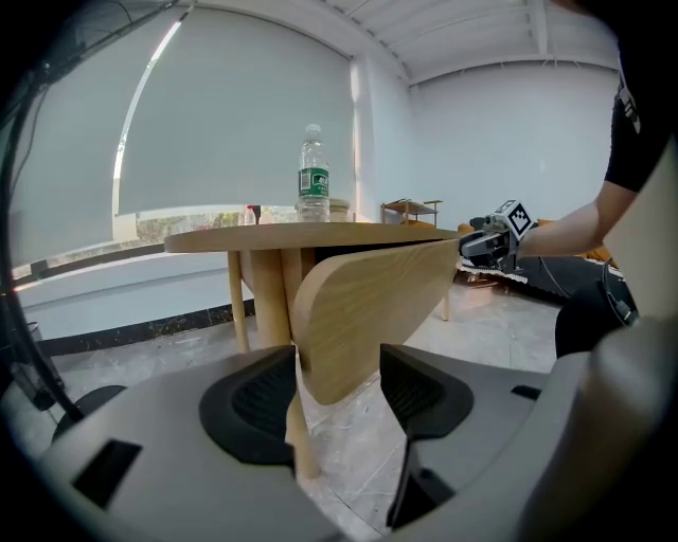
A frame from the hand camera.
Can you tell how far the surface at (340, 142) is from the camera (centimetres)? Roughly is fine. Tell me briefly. The estimated depth of the surface at (340, 142) from the camera is 131 centimetres.
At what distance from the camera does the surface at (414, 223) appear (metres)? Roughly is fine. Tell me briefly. Looking through the camera, the surface at (414, 223) is about 1.54 metres away.
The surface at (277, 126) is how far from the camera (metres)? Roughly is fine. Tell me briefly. The surface at (277, 126) has a depth from the camera of 0.93 metres.
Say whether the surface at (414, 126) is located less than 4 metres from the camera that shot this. Yes
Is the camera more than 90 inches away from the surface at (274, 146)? No
